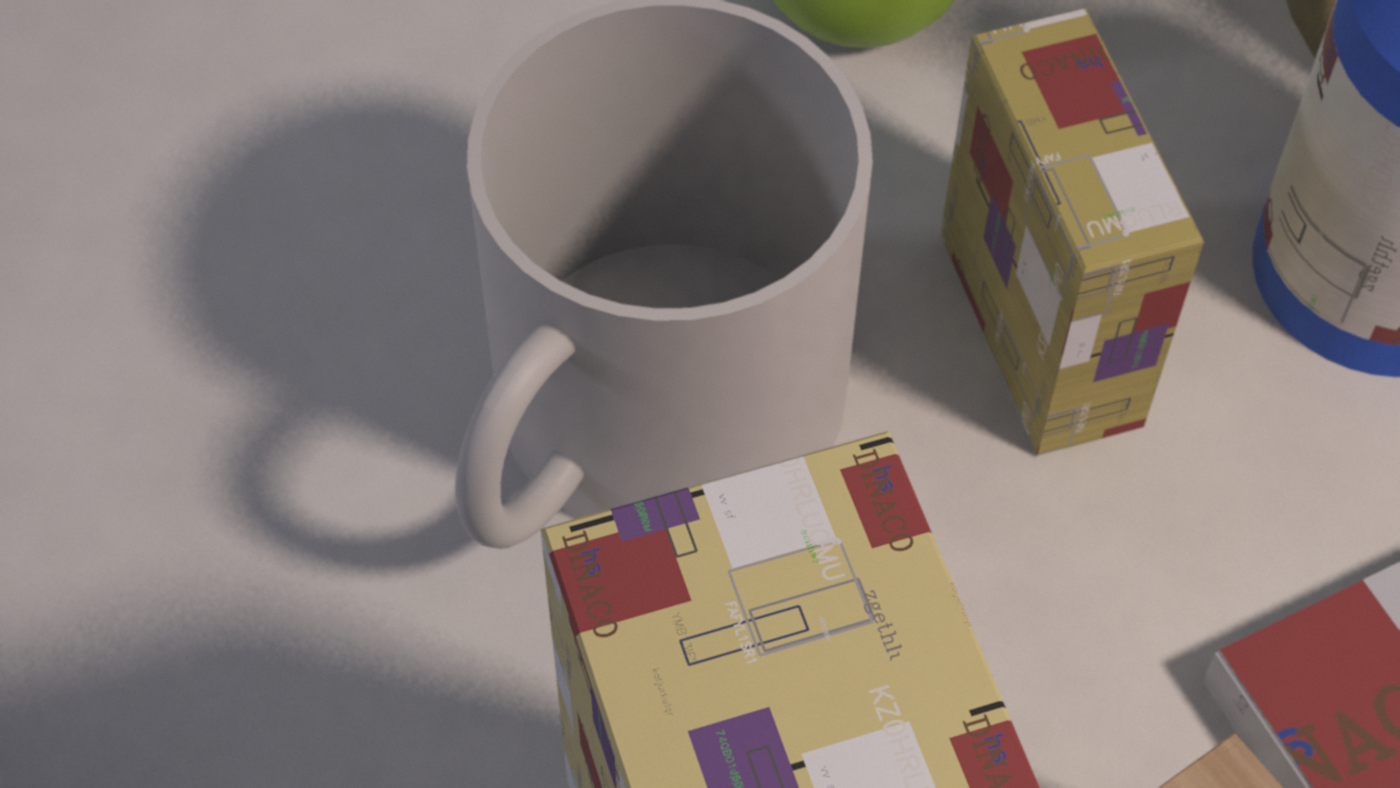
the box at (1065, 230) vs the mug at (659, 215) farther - the mug
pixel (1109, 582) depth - 590mm
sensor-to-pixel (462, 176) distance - 653mm
